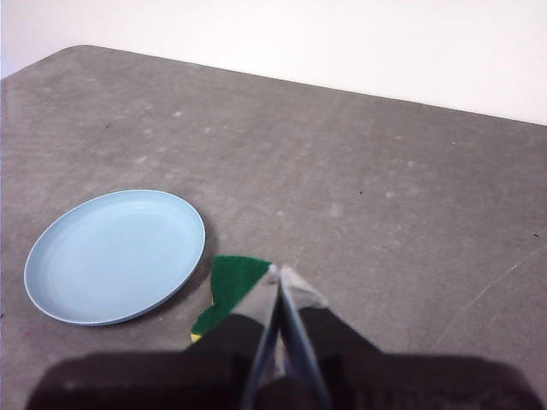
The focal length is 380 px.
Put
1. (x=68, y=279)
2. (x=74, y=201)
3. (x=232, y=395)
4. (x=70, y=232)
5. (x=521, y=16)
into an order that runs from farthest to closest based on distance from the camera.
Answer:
(x=521, y=16) > (x=74, y=201) > (x=70, y=232) > (x=68, y=279) > (x=232, y=395)

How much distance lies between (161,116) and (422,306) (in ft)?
1.791

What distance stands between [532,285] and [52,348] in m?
0.521

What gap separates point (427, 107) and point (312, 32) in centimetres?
25.9

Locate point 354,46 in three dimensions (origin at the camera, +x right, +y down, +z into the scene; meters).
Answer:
(0.137, -0.293, 0.718)

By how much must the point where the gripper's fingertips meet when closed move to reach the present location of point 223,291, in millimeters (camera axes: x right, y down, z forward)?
(-59, 66, 267)

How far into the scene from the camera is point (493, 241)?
0.486 m

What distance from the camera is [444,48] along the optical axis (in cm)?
66.2

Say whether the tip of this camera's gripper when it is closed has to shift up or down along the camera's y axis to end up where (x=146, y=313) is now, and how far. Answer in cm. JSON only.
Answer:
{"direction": "down", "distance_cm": 9.3}

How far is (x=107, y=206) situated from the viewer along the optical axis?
51.4cm

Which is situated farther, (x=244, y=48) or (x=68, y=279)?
(x=244, y=48)

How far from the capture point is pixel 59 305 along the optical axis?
410 mm

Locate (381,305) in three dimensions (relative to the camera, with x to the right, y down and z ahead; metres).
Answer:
(0.111, 0.111, 0.422)

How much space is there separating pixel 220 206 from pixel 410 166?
0.981ft

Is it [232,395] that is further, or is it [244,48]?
[244,48]

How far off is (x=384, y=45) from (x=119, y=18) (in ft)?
1.940

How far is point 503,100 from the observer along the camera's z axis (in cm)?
68.0

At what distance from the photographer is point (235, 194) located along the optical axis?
55.6 cm

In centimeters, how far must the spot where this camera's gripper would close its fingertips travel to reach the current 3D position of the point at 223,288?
28.3

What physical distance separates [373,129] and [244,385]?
2.131ft

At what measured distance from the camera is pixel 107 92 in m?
0.780

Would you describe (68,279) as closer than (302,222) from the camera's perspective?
Yes

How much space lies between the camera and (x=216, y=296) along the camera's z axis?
40.2 centimetres

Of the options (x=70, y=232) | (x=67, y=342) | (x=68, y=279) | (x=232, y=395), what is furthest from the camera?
(x=70, y=232)

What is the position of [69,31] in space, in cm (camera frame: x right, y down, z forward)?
(-51.4, -42.2, 94.3)

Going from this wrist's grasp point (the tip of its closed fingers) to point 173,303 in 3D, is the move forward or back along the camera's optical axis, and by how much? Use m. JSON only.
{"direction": "forward", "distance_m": 0.293}

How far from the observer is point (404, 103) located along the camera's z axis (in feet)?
2.428
